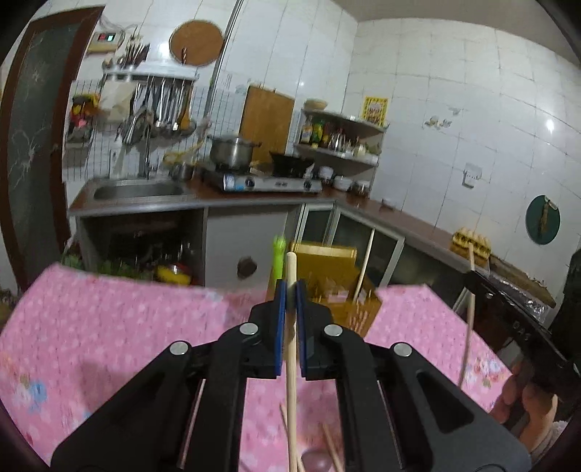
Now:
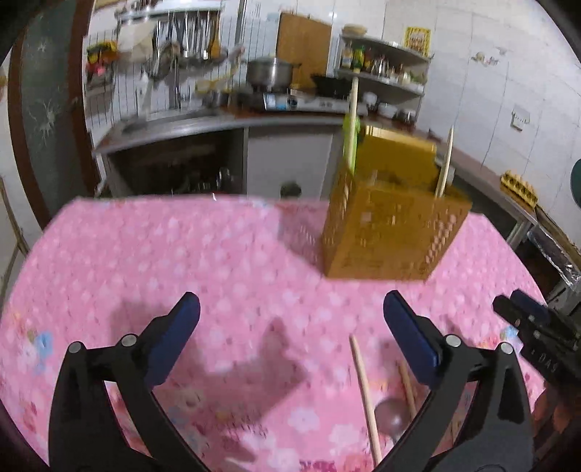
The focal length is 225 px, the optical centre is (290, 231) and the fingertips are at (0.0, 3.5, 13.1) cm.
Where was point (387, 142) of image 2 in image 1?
[312, 256]
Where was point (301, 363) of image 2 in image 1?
[241, 422]
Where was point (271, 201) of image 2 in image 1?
[222, 292]
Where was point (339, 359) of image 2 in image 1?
[271, 420]
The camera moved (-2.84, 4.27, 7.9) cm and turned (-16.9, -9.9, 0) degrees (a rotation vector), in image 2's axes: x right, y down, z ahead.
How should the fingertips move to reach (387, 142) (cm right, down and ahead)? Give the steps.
In image 1: (312, 256)
Lens distortion: too large to triangulate
Estimated depth ~ 22.4 cm
Right of the camera ~ 11.1 cm
Down from the camera ~ -10.1 cm
Offset = (right, down, depth) - fingertips = (11.1, -10.1, 22.4) - (0.0, 3.5, 13.1) = (11.1, -13.6, 9.3) cm
Between the fingers? no
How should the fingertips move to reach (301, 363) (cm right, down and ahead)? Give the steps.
In image 1: (241, 422)
Lens distortion: too large to triangulate
Estimated depth ~ 17.7 cm
Right of the camera ~ 1.0 cm
Down from the camera ~ 11.9 cm
Offset = (right, down, depth) - fingertips = (1.0, 11.9, 17.7) - (0.0, 3.5, 13.1) = (1.0, 8.4, 4.6) cm
Between the fingers? no
